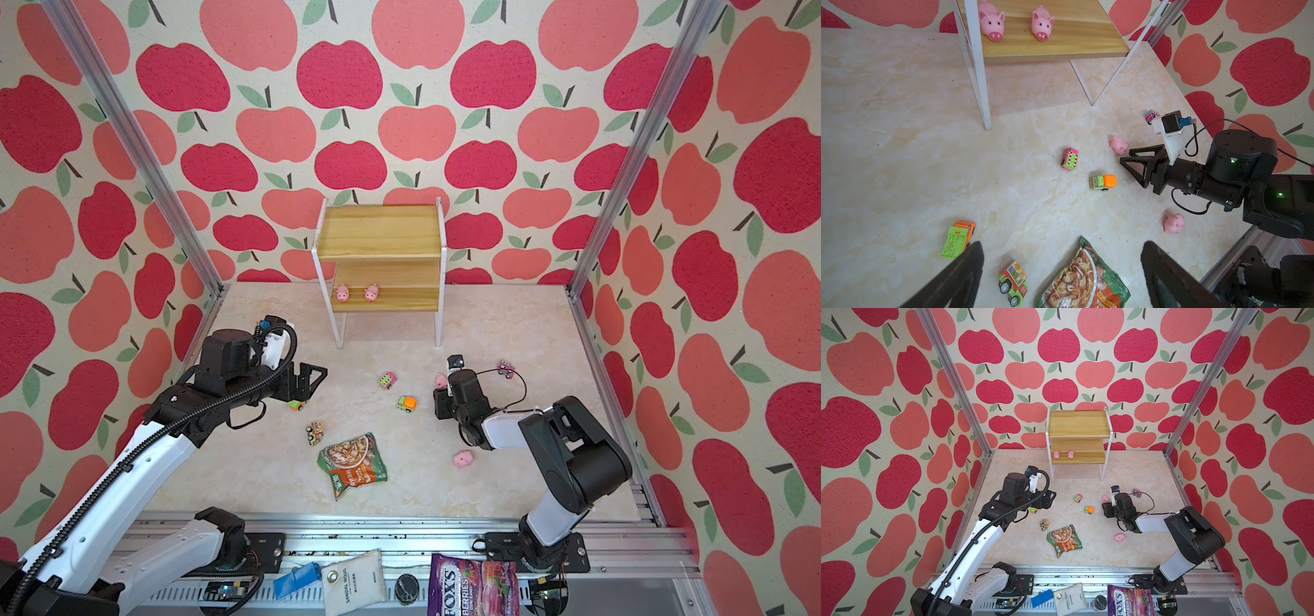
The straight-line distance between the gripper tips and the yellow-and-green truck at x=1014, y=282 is 8.5 inches.
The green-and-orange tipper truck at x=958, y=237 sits 9.0 inches from the gripper's fingertips.
